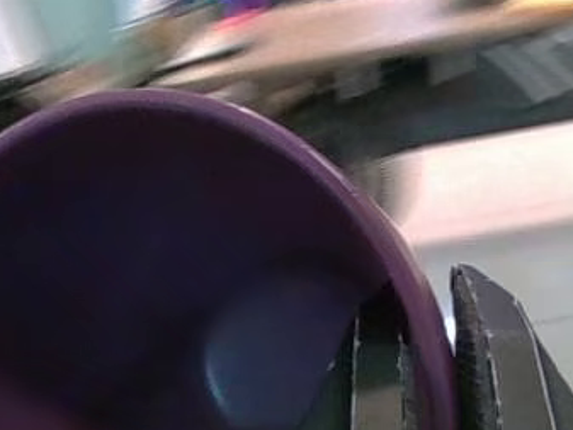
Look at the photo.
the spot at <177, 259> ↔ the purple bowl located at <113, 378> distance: 0.027 meters.
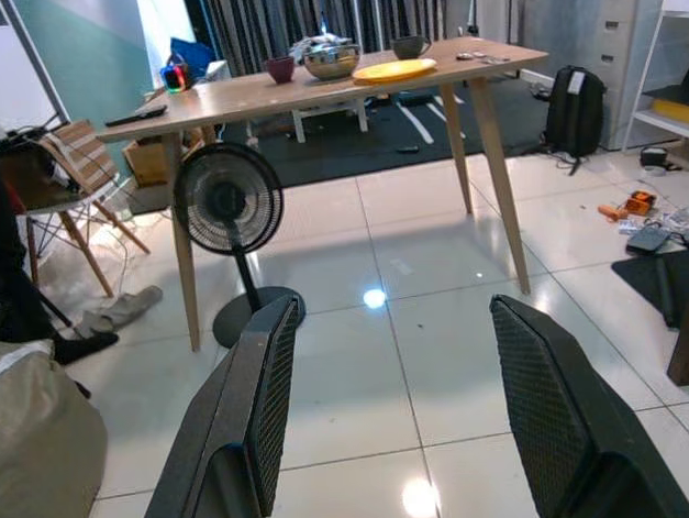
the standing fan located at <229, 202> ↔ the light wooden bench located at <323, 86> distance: 0.416 meters.
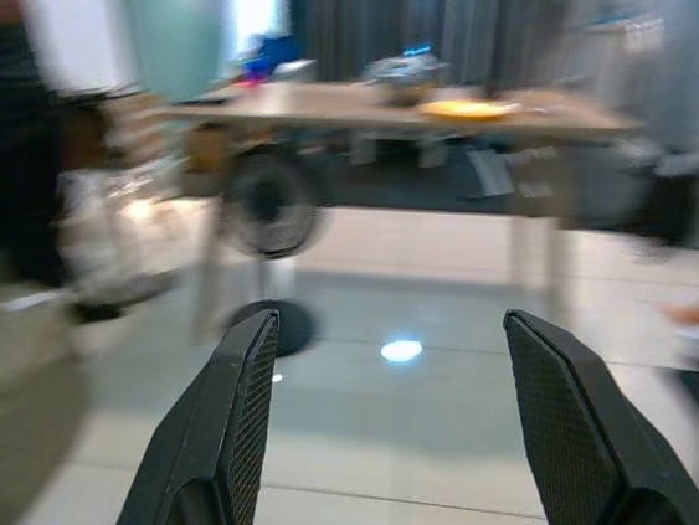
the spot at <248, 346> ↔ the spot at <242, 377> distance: 0.009 meters.
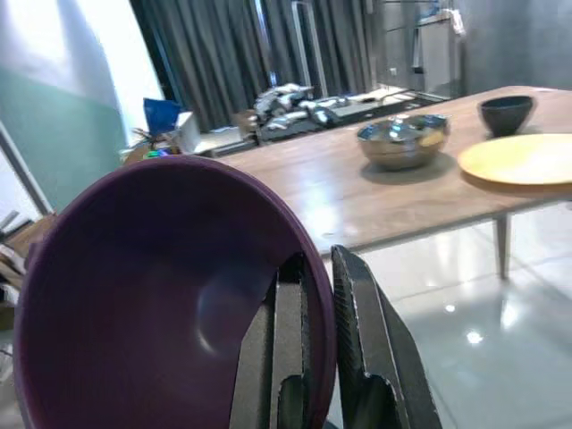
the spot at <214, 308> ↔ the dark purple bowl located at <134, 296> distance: 0.028 meters.
